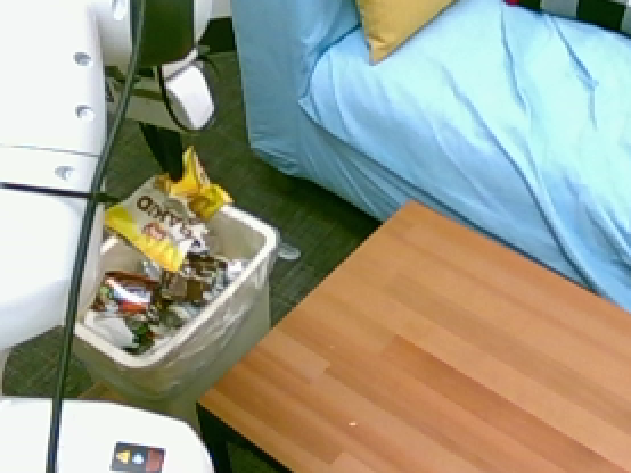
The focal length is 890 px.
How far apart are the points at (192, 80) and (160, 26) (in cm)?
49.7
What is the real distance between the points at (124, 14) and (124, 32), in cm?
1.3
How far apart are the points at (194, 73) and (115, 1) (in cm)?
51.2
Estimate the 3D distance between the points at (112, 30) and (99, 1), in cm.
2.1
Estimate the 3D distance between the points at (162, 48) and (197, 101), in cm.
48.5
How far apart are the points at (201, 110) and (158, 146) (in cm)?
12.4
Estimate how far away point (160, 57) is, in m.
0.598
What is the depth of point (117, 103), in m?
1.156
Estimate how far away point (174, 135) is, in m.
1.157
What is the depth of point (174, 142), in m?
1.162
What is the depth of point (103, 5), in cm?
55.5
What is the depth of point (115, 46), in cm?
57.9
